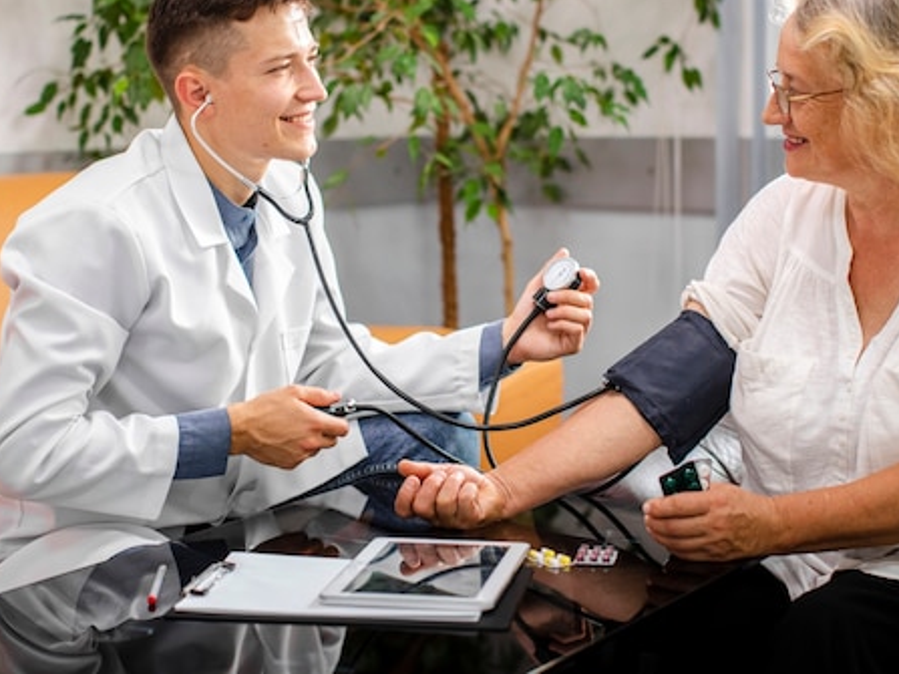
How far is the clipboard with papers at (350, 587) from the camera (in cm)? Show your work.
Edge pixels: (186, 587), (521, 596)
Actual size parallel to the image plane ≈ 30.2 cm
Apparent size = √((521 − 186)² + (596 − 587)²) = 335 px
Focal length ≈ 1380 px
Distance from the camera = focal length × actual size / apparent size = 1380 × 30.2 / 335 = 124.4 cm
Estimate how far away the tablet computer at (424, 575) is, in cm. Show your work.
Edge pixels: (320, 597), (529, 546)
Actual size parallel to the image plane ≈ 19.7 cm
Apparent size = √((529 − 320)² + (597 − 546)²) = 215 px
Distance from the camera = focal length × actual size / apparent size = 1380 × 19.7 / 215 = 126.4 cm
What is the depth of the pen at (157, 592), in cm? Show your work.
Edge pixels: (161, 564), (150, 613)
Actual size parallel to the image plane ≈ 4.8 cm
Apparent size = √((161 − 150)² + (613 − 564)²) = 50 px
Distance from the camera = focal length × actual size / apparent size = 1380 × 4.8 / 50 = 132.5 cm
